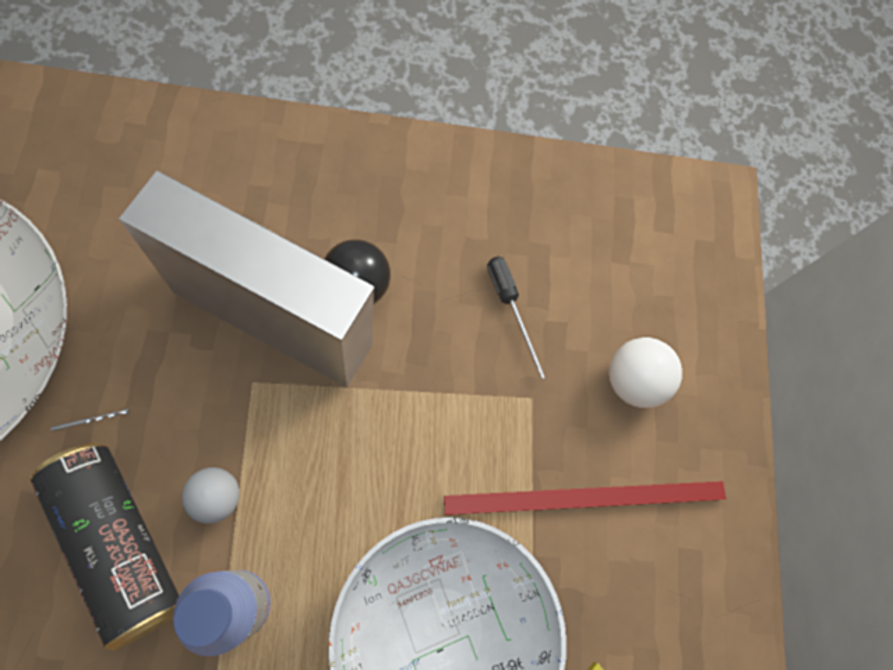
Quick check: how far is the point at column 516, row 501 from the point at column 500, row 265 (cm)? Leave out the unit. 19.6
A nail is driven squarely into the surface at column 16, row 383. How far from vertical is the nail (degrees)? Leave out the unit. 23
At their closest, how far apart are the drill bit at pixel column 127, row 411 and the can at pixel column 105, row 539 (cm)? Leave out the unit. 2.7
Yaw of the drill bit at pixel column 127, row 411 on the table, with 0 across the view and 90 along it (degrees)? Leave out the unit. 16
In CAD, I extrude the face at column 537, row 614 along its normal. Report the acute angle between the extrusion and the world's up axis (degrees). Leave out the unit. 55
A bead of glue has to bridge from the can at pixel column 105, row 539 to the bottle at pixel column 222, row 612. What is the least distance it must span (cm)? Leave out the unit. 0.8
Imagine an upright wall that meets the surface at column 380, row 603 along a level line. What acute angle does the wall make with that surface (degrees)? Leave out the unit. 50
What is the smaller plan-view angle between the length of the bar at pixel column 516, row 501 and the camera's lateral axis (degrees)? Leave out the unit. 3
